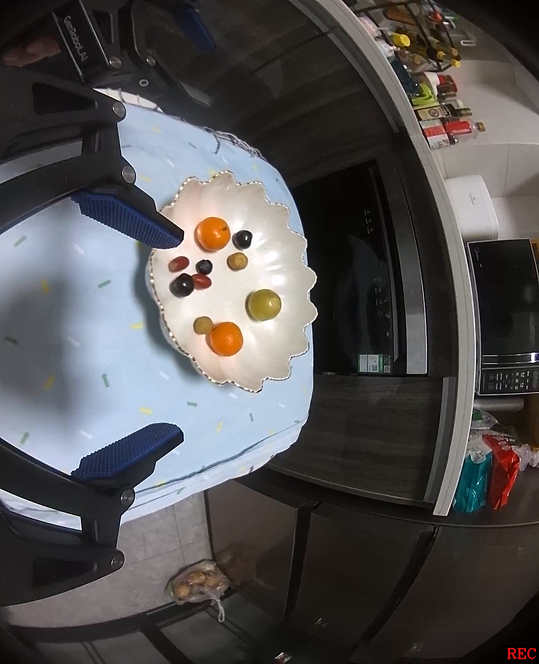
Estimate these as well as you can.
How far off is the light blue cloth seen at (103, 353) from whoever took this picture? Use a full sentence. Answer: The range from the camera to the light blue cloth seen at (103, 353) is 23.2 centimetres.
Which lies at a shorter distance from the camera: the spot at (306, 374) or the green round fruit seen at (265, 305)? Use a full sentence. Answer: Of the spot at (306, 374) and the green round fruit seen at (265, 305), the camera is closer to the green round fruit seen at (265, 305).
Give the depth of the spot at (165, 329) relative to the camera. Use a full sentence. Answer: The range from the camera to the spot at (165, 329) is 22.6 centimetres.
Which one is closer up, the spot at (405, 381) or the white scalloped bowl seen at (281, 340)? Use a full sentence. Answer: Of the spot at (405, 381) and the white scalloped bowl seen at (281, 340), nearest the camera position is the white scalloped bowl seen at (281, 340).
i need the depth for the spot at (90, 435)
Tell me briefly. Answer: The spot at (90, 435) is at a depth of 20.9 centimetres.
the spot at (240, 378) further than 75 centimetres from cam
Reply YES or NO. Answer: NO.
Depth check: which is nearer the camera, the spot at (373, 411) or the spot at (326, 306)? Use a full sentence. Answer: Comparing how far the spot at (373, 411) and the spot at (326, 306) are from the camera, the nearer is the spot at (373, 411).
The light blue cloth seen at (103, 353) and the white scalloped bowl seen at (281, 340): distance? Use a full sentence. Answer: The distance from the light blue cloth seen at (103, 353) to the white scalloped bowl seen at (281, 340) is 25.0 centimetres.
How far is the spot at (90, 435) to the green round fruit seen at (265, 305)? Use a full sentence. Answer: The direct distance between the spot at (90, 435) and the green round fruit seen at (265, 305) works out to 27.8 centimetres.
